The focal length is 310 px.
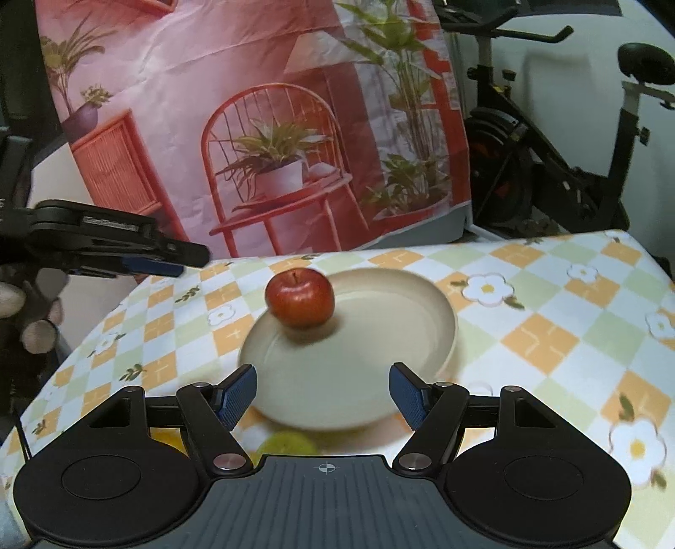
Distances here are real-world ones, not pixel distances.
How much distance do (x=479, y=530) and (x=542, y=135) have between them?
1.173 meters

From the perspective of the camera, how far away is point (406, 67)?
31.72 inches

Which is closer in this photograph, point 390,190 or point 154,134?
point 154,134

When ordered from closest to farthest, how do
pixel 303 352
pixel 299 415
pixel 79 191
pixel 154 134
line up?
pixel 299 415 < pixel 303 352 < pixel 154 134 < pixel 79 191

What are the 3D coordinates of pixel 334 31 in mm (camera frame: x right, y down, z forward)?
(33, -780, 687)

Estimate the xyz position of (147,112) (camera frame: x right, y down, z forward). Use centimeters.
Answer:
(-46.4, -48.2, 63.0)

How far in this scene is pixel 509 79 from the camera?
74.8cm

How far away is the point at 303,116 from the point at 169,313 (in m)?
0.664

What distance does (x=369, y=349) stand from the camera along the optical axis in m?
0.273

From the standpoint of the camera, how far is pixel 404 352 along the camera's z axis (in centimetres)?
25.6

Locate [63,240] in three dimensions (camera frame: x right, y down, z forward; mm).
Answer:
(-157, -33, 140)

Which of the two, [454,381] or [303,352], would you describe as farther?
[303,352]

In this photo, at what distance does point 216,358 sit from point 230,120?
68.7 centimetres

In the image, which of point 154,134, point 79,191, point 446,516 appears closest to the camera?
point 446,516

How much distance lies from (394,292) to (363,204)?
0.739 metres

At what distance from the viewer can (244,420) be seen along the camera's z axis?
25.0 cm

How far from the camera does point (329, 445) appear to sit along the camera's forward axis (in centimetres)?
21.0

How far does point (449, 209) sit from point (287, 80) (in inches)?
29.70

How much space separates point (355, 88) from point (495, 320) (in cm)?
84.8

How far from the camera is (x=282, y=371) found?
281 mm

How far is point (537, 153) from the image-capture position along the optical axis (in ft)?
2.660

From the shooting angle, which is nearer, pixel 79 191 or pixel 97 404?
pixel 97 404

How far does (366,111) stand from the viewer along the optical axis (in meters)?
0.848
